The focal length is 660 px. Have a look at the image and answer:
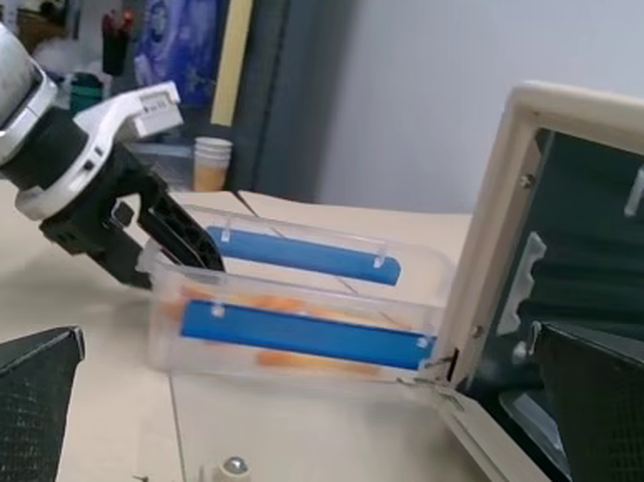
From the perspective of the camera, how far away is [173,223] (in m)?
0.38

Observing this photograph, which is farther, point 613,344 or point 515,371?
point 515,371

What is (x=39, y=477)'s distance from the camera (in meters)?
0.08

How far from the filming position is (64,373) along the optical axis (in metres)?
0.09

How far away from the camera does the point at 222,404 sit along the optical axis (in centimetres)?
33.6

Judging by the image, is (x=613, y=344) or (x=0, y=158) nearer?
(x=613, y=344)

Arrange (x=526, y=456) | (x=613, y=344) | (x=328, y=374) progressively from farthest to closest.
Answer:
(x=328, y=374) > (x=526, y=456) > (x=613, y=344)

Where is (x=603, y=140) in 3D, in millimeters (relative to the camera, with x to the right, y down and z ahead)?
(110, -39, 267)

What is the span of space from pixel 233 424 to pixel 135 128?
0.592 feet

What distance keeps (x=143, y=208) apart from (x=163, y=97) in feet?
0.24

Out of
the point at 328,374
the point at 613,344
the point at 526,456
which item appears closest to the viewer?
the point at 613,344

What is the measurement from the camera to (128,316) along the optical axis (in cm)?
40.8

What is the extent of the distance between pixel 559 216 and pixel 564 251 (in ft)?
0.06

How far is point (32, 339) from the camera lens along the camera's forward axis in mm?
86

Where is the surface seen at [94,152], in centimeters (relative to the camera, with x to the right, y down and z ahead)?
(-12.0, -4.7, 34.3)

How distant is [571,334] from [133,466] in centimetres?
23.1

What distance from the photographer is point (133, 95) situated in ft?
1.26

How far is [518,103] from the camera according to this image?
1.003 feet

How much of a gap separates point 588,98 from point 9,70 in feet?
0.86

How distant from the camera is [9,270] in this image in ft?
1.41

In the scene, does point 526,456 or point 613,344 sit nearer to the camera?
point 613,344

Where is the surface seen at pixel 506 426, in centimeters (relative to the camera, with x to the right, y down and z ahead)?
(9.2, 9.3, 32.6)

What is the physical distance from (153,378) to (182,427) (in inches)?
1.86
